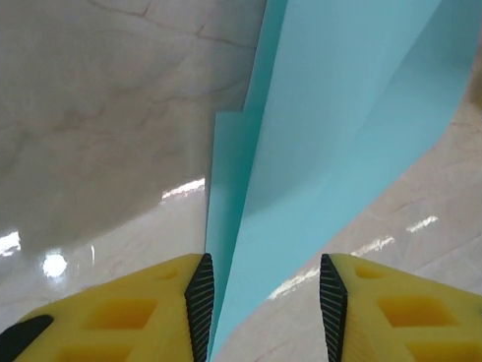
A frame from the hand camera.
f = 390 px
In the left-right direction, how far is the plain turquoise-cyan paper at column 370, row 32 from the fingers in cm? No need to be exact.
Right 3 cm

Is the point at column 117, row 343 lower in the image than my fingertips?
Yes

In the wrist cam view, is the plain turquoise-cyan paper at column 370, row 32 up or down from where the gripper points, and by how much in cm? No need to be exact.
Up 4 cm

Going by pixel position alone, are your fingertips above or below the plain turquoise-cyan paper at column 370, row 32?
Below

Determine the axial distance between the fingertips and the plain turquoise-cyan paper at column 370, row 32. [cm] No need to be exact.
6 cm

